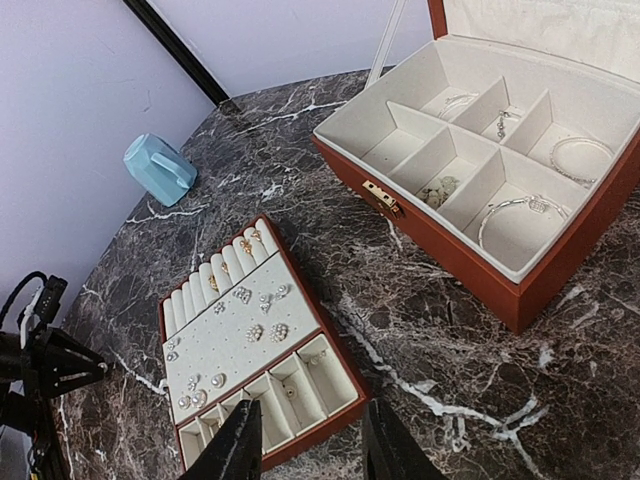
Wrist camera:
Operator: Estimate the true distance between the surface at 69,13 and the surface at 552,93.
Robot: 32.5 inches
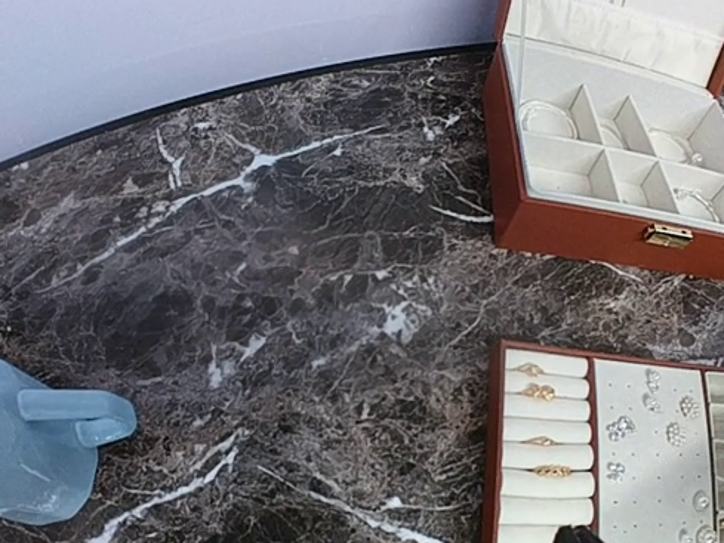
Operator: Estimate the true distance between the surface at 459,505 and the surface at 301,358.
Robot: 5.0 inches
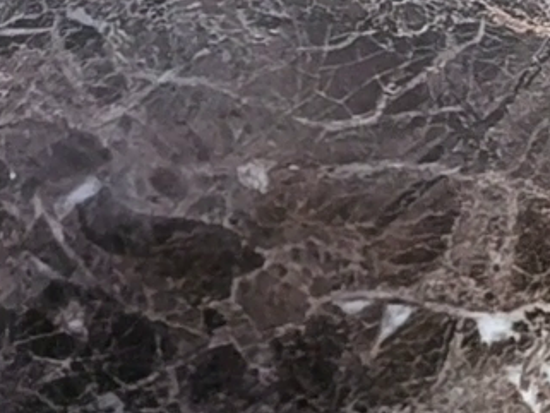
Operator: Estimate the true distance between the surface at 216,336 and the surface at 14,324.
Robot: 1.7 inches
